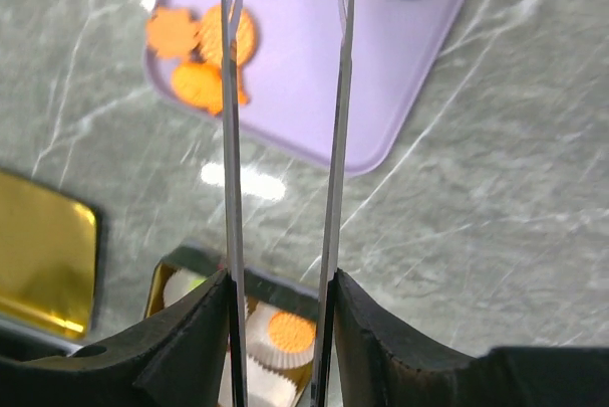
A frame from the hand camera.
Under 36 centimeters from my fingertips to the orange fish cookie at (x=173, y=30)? yes
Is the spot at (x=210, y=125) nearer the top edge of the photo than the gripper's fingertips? yes
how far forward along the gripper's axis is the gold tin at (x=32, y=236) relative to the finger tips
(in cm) roughly 18.6 centimeters
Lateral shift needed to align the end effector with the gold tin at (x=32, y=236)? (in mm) left 286 millimeters
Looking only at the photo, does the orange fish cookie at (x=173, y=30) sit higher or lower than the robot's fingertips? higher
